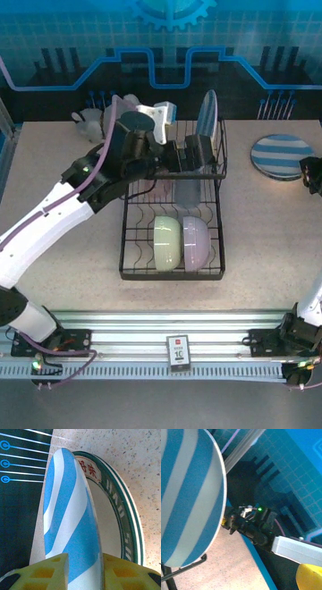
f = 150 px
1. Which way should you move, and how far in each direction, so you point directly at the blue-and-white striped plate located at <180, 496>?
Left by 5.9 centimeters, then up by 1.0 centimeters
2. Is the gripper going to be short of the blue-and-white striped plate located at <180, 496> even after moving 8.2 centimeters in the direction it points?
Yes
